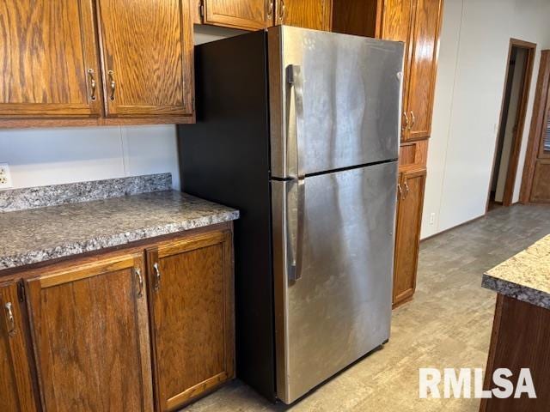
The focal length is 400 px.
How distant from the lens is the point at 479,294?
9.59 feet

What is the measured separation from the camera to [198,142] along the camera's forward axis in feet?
6.38

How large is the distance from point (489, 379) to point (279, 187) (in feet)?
3.00

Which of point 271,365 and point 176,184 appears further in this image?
point 176,184

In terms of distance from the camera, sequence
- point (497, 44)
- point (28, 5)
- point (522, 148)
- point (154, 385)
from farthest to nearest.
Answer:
point (522, 148)
point (497, 44)
point (154, 385)
point (28, 5)

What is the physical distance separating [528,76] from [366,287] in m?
4.48

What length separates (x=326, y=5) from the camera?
85.7 inches

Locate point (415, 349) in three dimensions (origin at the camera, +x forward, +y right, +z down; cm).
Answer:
(226, 79, 81)

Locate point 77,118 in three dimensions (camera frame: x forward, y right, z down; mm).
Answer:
(1557, -762, -340)

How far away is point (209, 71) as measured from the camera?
5.86 ft

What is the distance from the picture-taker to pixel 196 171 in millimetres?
2008

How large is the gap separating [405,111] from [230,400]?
5.87 feet

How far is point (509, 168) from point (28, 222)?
5.54 m

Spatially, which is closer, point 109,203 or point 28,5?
point 28,5

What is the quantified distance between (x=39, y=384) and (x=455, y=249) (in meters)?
3.52

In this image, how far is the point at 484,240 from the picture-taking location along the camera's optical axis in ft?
13.4

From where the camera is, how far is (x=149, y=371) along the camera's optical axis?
1651 millimetres

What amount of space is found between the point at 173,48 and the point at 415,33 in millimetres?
1345

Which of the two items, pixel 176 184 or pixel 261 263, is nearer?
pixel 261 263

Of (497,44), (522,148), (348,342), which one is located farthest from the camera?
(522,148)

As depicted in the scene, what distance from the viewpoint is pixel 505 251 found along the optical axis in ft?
12.5

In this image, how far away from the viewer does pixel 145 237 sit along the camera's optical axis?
4.91ft

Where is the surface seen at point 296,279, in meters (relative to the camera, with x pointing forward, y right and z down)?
(1.66, 0.09, 0.30)
